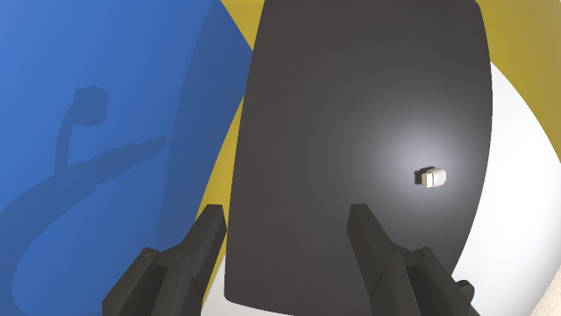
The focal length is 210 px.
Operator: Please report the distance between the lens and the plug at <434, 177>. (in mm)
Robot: 190mm
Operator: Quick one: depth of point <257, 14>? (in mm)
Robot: 913mm
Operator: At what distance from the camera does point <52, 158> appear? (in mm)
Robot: 190mm
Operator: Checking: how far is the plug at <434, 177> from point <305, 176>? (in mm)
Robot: 151mm
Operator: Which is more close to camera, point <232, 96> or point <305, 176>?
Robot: Point <305, 176>
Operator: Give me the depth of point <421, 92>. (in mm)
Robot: 199mm
